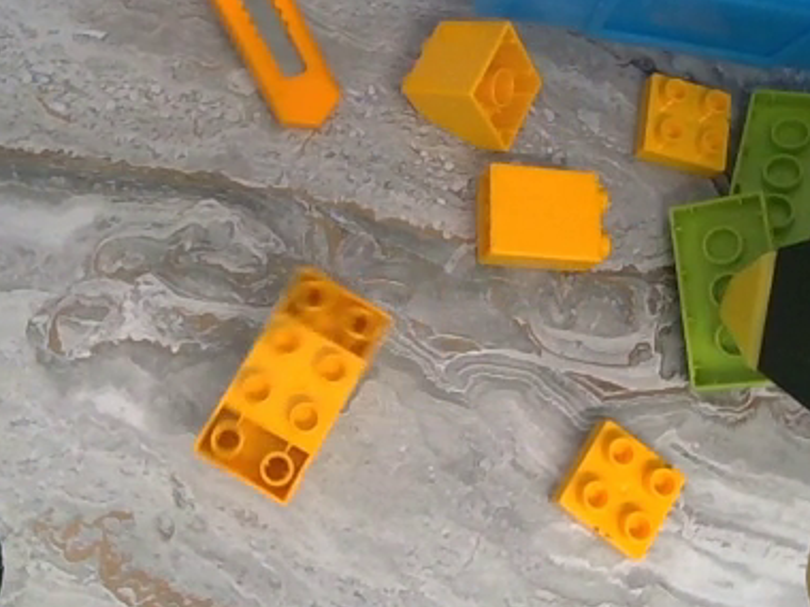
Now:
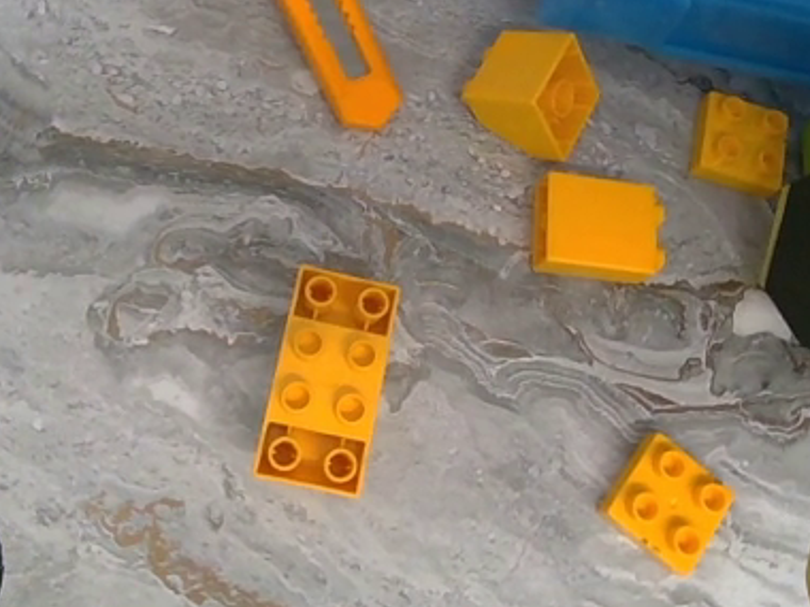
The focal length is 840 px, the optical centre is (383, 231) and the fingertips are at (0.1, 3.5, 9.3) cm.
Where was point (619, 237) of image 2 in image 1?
[565, 227]
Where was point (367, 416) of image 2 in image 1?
[321, 424]
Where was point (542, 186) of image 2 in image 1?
[485, 177]
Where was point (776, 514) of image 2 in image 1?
[728, 493]
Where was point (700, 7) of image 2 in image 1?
out of view
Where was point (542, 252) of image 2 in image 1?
[487, 244]
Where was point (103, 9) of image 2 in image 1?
[30, 15]
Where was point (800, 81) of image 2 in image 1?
[741, 60]
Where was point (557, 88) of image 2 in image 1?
[496, 77]
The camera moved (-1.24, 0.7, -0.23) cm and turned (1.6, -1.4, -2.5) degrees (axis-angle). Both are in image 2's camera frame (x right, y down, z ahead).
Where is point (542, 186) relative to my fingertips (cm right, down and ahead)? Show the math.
Same point in image 1: (485, 177)
Lens distortion: small
Corrected for the turn = (485, 177) rotated by (-1.6, 1.4, 2.5) degrees = (507, 205)
Disparity in x = 507 − 542 = -35 px
Pixels from centre = 507 − 383 = 124 px
Depth = (focal length × move right − pixels from centre × move ahead) ÷ disparity = (840 × (-1.24) − 124 × (-0.23)) ÷ (-35) = (-1041.6 − (-28.52)) ÷ (-35) = -1013.08 ÷ (-35) = 28.9 cm
Right of the camera = (x − centre x) × depth ÷ focal length = (542 − 383) × 28.9 ÷ 840 = 5.5 cm
Down from the camera = (y − centre y) × depth ÷ focal length = (186 − 231) × 28.9 ÷ 840 = -1.5 cm
Offset = (right, down, depth) − fingertips = (5.5, -1.5, 28.9) − (0.1, 3.5, 9.3) = (5.4, -5.0, 19.6) cm
If I closed now, would that point be between the fingertips? no
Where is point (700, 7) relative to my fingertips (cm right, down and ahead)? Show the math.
Same point in image 1: out of view, so can't triangulate
Depth by eye ≈ 26.6 cm
Right of the camera = (x − centre x) × depth ÷ focal length = (700 − 383) × 26.6 ÷ 840 = 10.0 cm
Down from the camera = (y − centre y) × depth ÷ focal length = (7 − 231) × 26.6 ÷ 840 = -7.1 cm
Offset = (right, down, depth) − fingertips = (10.0, -7.1, 26.6) − (0.1, 3.5, 9.3) = (9.9, -10.6, 17.3) cm
If I closed now, would that point be between the fingertips? no
